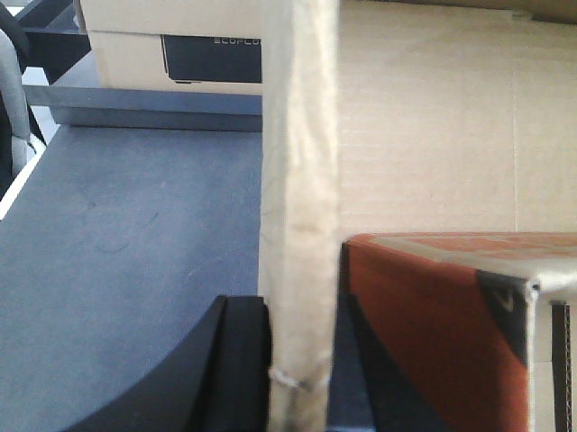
Input: the depth at the point at x=266, y=342, in millimeters?
Output: 89 mm
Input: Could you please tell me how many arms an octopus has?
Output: Eight arms.
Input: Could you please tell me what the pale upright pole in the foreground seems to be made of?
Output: It looks like wood or a smooth, wood-coloured plastic, though it's hard to be certain from the photo.
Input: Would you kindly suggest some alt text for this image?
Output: A close-up view of a pale upright pole in front of a blue-grey surface, with a cream panel and a reddish-brown object to the right.
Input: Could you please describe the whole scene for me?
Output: A pale vertical pole stands in the middle foreground, with dark, blurry shapes on either side of its lower part. Behind it are a blue-grey surface on the left and a large cream panel on the right, above a reddish-brown object with pale edges. At the top left, a cream box-like object with a dark rectangle on its front rests beyond the blue-grey surface.
